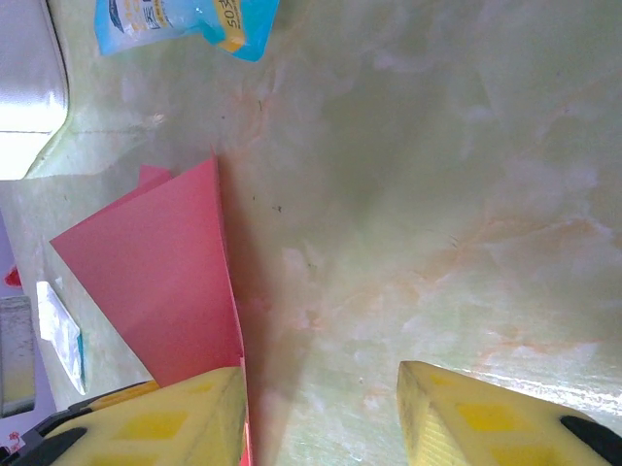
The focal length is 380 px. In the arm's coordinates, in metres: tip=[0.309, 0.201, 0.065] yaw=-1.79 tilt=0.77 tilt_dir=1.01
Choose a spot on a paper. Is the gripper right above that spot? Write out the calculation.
Paper: at (148, 257)
Going straight down, the gripper lands at: (420, 315)
Error right in the picture ≈ -0.118 m
Error up in the picture ≈ 0.012 m
Picture right, in the arm's axes = (cos(yaw), sin(yaw)) = (cos(-1.79), sin(-1.79)) = (-0.217, -0.976)
Picture up, in the arm's axes = (-sin(yaw), cos(yaw)) = (0.976, -0.217)
Move = error right × picture right + error up × picture up = -0.118 × (-0.217, -0.976) + 0.012 × (0.976, -0.217) = (0.037, 0.113) m
New position = tip + move = (0.309, 0.201) + (0.037, 0.113) = (0.346, 0.314) m
Distance to move = √(0.037² + 0.113²) = 0.119 m
Lined up (within 0.02 m)? 0.119 ≥ 0.02, so no
